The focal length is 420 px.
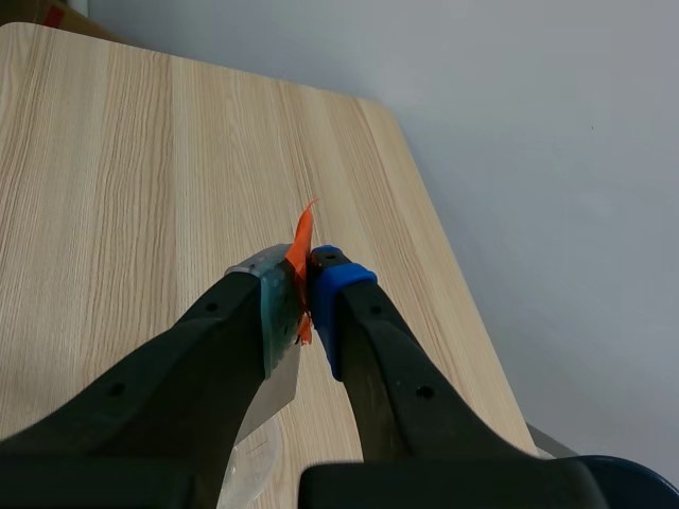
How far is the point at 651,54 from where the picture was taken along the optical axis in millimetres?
599

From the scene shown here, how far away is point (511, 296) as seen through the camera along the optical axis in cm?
99.2

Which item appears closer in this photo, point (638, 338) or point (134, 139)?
point (134, 139)

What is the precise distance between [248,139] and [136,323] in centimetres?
31.2

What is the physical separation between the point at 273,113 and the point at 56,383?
0.464 m

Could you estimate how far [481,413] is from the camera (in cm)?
49.6

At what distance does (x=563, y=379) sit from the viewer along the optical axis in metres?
1.115

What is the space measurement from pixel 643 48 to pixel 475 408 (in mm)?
570

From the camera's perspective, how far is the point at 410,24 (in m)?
0.685

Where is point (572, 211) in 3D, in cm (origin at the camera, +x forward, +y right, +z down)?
(79.9, 43.8, -7.9)

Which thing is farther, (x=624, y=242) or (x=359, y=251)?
(x=624, y=242)

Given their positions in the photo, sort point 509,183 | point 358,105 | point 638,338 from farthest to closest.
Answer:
point 638,338
point 509,183
point 358,105

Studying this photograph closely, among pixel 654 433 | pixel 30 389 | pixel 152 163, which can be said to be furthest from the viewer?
pixel 654 433

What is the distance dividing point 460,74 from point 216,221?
494 mm

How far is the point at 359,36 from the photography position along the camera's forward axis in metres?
0.724

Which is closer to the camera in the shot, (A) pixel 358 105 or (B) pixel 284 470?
(B) pixel 284 470

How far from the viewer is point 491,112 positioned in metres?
0.736

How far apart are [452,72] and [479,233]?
35.3 cm

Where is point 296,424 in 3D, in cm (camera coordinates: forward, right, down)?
(40.0, -4.8, 16.7)

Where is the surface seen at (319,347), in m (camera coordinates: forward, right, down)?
(0.455, -0.029, 0.104)

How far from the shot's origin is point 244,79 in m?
0.667

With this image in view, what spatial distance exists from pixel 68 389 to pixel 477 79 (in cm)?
71.5

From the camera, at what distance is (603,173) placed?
0.732 m
